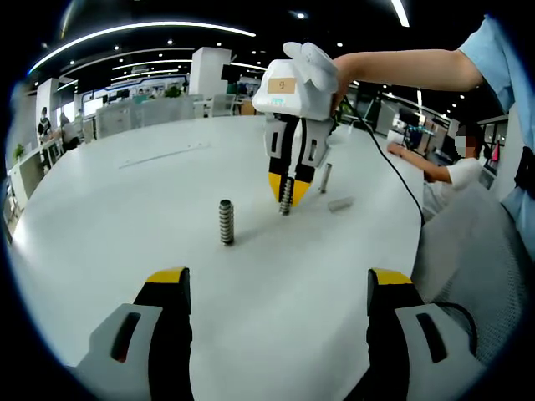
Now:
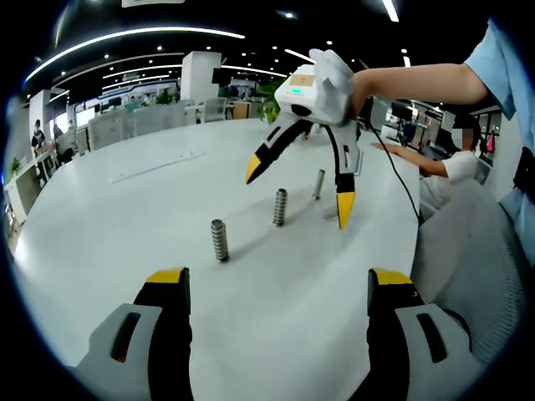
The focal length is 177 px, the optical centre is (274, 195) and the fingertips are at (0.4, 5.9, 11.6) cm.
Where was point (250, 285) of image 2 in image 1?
[254, 270]
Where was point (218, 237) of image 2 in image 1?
[225, 218]
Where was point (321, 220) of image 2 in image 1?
[326, 212]
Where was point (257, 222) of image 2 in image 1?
[262, 210]
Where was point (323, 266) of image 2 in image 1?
[327, 259]
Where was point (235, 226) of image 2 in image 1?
[241, 212]
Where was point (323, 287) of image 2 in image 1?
[326, 278]
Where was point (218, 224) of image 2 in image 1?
[226, 204]
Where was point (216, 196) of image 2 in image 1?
[222, 184]
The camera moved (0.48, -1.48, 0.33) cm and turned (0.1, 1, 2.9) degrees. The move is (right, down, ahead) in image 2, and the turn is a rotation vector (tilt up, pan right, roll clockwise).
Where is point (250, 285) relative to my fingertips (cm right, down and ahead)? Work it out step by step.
Match in image 1: (254, 270)
Lens distortion: too large to triangulate
Depth ≈ 17.2 cm
Right of the camera ≈ -2.7 cm
Down from the camera ≈ 9.7 cm
From the fingertips = (right, down, depth) - fingertips = (-2.7, 9.7, 17.2) - (0.4, 5.9, 11.6) = (-3.1, 3.8, 5.6) cm
Between the fingers? no
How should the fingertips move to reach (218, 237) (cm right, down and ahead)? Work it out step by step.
Match in image 1: (225, 218)
Lens distortion: too large to triangulate
Depth ≈ 17.4 cm
Right of the camera ≈ -5.9 cm
Down from the camera ≈ 4.4 cm
From the fingertips = (right, down, depth) - fingertips = (-5.9, 4.4, 17.4) - (0.4, 5.9, 11.6) = (-6.3, -1.5, 5.8) cm
Between the fingers? no
